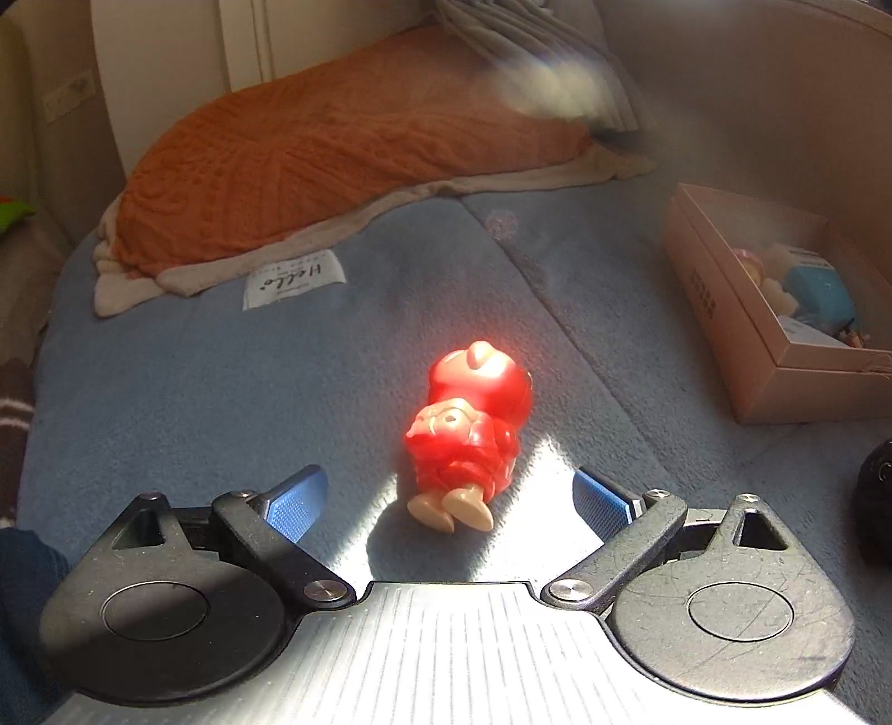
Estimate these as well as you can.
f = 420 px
the red doll longest dimension = 8.8 centimetres
the red doll grip opening = 4.6 centimetres
distance from camera to the grey-blue blanket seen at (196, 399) = 23.7 centimetres
nearer item, the white label seen at (280, 280) vs the pink cardboard box = the pink cardboard box
